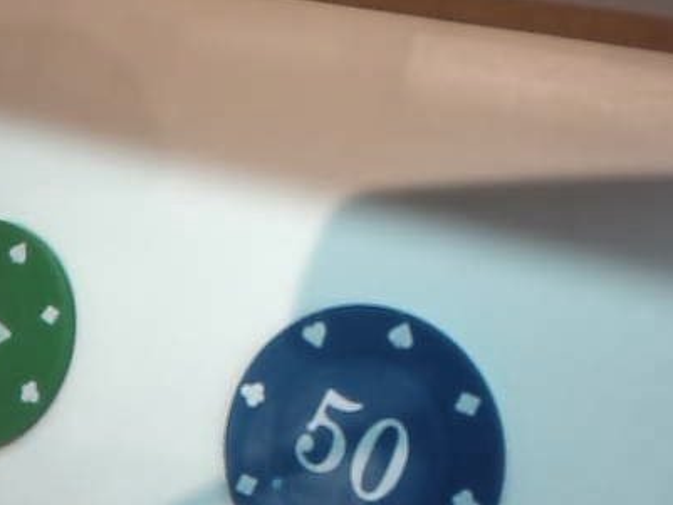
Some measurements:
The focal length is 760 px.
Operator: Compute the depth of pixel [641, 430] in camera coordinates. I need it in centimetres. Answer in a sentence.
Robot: That's 9.4 centimeters.
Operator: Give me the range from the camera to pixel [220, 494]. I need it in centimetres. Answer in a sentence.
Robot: It's 10.8 centimeters away.
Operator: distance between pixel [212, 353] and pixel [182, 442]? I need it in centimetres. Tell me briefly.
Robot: 1.4 centimeters
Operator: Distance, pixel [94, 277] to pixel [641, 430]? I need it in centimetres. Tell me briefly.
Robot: ~8.2 centimeters
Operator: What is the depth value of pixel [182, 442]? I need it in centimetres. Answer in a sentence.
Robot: The depth is 11.1 centimeters.
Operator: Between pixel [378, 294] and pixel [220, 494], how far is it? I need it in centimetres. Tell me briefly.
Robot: 3.6 centimeters or so.
